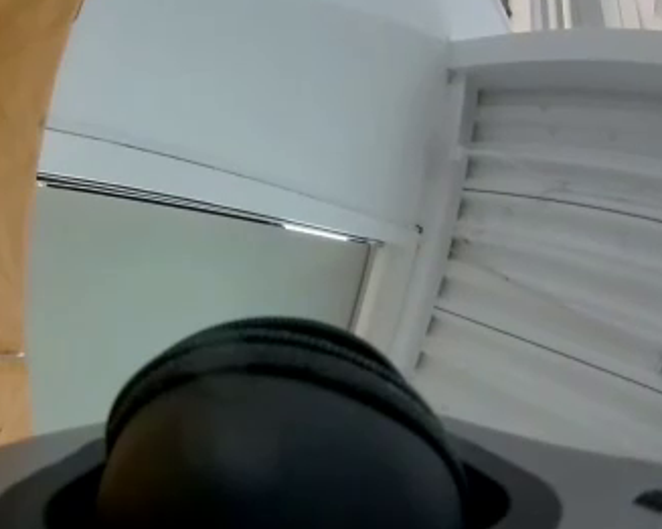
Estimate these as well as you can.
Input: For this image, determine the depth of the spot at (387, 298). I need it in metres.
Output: 1.787 metres
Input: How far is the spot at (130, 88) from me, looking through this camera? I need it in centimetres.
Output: 56.5 centimetres
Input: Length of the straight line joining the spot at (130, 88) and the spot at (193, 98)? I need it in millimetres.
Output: 167 millimetres
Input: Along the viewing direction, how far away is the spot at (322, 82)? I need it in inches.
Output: 39.3 inches
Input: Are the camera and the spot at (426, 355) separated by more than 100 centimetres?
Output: yes
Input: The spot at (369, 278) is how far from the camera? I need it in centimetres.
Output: 179.8 centimetres
